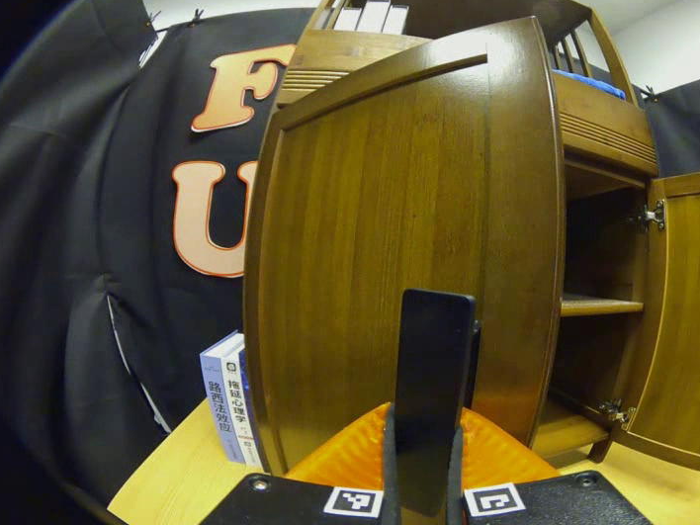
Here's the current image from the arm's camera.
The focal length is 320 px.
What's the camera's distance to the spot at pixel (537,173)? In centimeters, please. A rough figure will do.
Around 11 cm.

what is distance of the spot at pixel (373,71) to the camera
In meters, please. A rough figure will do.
Somewhere near 0.19 m.

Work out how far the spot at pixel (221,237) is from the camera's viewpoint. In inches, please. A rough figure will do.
29 in from the camera.

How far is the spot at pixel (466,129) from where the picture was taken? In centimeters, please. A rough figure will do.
I'd estimate 14 cm.

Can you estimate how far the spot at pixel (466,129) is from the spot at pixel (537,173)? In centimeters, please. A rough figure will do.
Roughly 5 cm.

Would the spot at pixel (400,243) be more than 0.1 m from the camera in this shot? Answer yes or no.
Yes.

